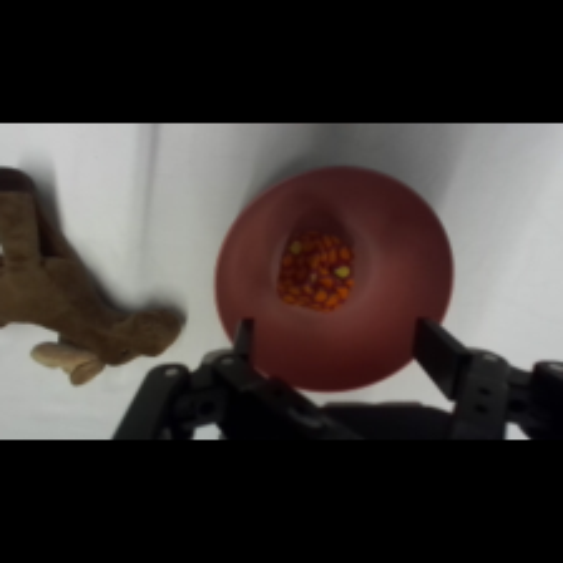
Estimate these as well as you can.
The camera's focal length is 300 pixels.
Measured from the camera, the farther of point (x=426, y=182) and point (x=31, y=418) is point (x=31, y=418).
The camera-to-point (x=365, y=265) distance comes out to 26.9cm.
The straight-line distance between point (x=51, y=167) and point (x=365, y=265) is 27.9cm.
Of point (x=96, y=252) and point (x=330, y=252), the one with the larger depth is point (x=96, y=252).
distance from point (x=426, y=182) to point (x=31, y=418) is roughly 45.9cm
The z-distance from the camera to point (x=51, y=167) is 25.4cm.
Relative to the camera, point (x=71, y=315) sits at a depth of 24.4cm.
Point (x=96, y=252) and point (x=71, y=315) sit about 6.2cm from each other.
